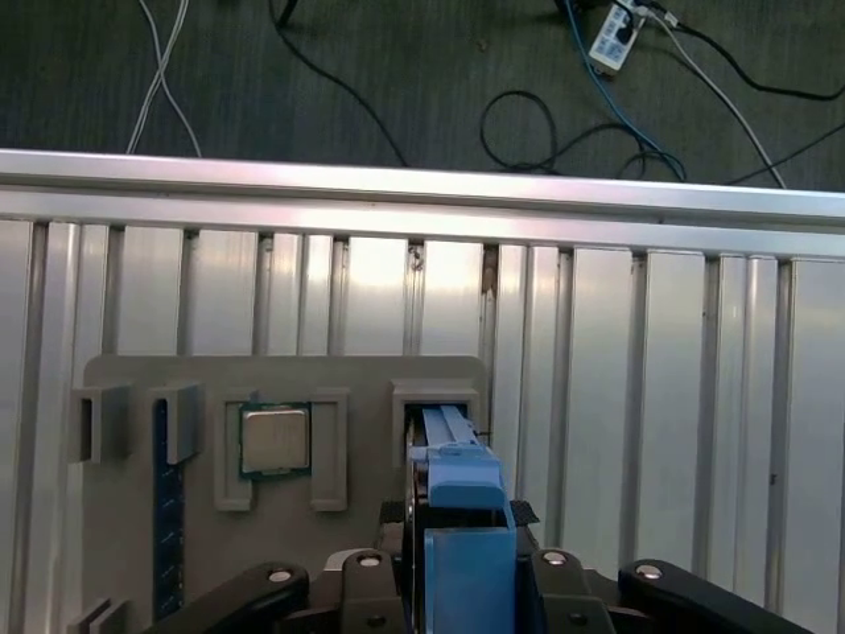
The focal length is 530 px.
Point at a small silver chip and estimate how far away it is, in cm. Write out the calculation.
Pixel: (273, 432)
Endpoints: (242, 441), (309, 438)
Size in pixels = √((309 - 242)² + (441 - 438)²) = 67 px
Actual size ≈ 3.2 cm
Distance from the camera = focal length · actual size / size in pixels = 530 · 3.2 / 67 = 25.3 cm
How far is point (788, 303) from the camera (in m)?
0.284
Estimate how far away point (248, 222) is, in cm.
27.9
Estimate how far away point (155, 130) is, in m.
1.133
